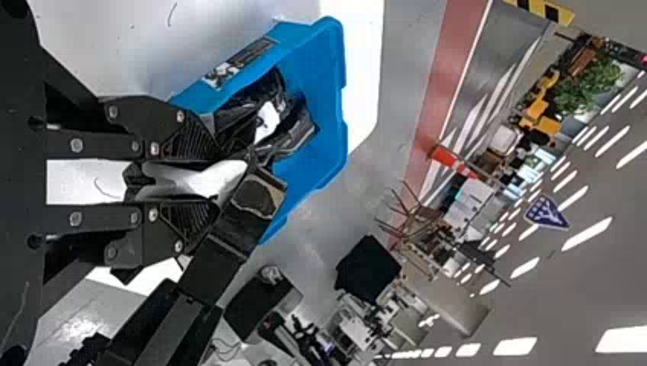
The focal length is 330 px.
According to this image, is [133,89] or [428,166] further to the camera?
[428,166]

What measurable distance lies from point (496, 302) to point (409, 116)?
4884 mm

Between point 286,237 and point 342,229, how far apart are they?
4.228 feet

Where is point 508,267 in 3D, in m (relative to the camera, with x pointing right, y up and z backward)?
(3.902, -1.816, -6.919)

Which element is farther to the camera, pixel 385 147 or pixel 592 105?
pixel 592 105

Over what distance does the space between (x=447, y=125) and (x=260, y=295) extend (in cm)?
349.0

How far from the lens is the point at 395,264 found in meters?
4.706

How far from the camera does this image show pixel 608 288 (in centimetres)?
376.8

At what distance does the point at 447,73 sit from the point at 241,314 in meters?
3.049

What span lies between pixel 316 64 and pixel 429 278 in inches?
310.22

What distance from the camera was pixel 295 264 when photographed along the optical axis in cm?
352.3

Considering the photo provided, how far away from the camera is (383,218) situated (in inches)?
207.21

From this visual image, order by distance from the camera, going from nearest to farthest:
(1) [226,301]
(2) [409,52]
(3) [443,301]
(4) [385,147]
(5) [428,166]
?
1. (2) [409,52]
2. (1) [226,301]
3. (4) [385,147]
4. (5) [428,166]
5. (3) [443,301]

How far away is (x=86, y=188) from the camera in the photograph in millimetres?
342

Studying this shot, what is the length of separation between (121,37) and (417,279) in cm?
803.2

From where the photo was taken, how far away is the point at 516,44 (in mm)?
4811

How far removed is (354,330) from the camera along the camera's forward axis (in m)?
6.467

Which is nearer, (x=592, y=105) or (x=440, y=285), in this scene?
(x=440, y=285)

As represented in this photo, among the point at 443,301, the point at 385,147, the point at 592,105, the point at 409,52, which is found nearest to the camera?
the point at 409,52

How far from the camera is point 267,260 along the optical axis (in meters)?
2.892

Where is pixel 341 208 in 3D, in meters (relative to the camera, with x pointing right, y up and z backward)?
(0.182, -0.280, -3.509)

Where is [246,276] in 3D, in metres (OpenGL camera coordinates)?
(-0.656, -0.808, -2.797)

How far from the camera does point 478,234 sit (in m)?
8.725
